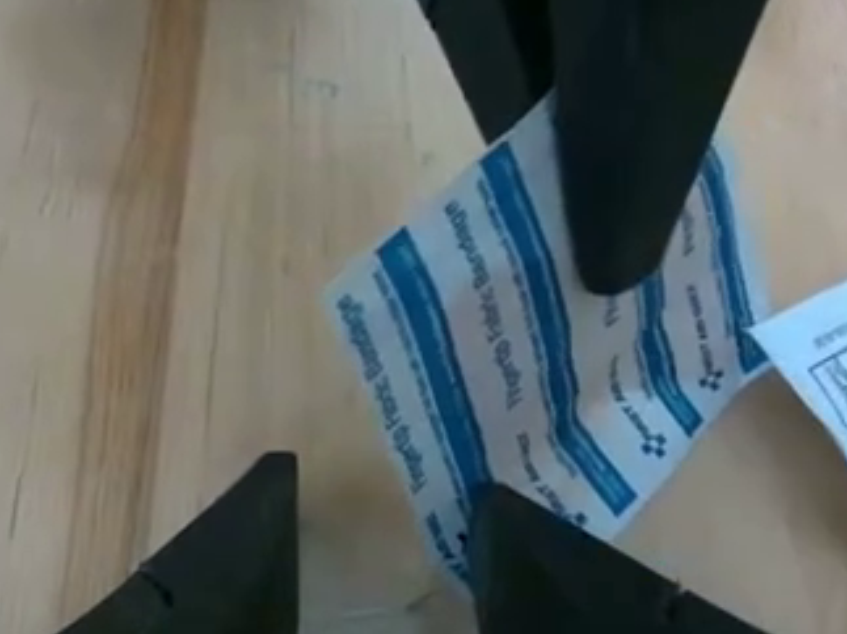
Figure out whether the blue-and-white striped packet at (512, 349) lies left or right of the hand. right
